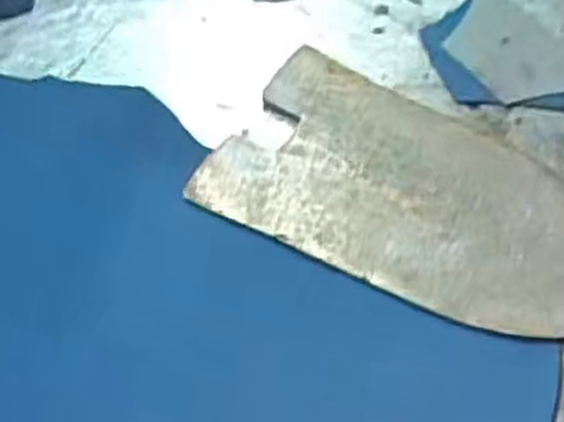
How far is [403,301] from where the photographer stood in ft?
1.64

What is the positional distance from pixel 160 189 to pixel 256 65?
12.7cm

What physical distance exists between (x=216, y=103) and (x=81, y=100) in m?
0.09

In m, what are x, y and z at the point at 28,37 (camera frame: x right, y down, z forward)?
(-0.183, -0.125, 0.614)

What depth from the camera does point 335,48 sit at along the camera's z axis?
0.61m

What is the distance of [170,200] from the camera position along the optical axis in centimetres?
53.1

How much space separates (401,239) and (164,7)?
0.26m

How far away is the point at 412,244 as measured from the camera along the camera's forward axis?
1.711 feet

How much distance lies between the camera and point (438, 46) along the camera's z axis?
1.999 ft

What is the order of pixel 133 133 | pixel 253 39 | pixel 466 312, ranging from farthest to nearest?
pixel 253 39
pixel 133 133
pixel 466 312

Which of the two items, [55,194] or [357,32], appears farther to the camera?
[357,32]

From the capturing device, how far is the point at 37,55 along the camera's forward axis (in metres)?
0.61

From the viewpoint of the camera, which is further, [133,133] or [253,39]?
[253,39]

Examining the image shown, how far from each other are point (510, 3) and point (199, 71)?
24.1cm

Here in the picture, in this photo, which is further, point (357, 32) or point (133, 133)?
point (357, 32)

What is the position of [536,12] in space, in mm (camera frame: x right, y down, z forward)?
(188, -147, 636)

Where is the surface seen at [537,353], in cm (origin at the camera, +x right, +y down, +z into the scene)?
(14.3, 8.0, 48.4)

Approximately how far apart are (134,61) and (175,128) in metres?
0.07

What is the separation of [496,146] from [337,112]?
0.11m

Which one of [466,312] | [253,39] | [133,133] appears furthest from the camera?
[253,39]

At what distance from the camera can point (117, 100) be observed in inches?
22.61

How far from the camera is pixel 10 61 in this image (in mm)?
602

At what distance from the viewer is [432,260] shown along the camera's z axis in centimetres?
51.7
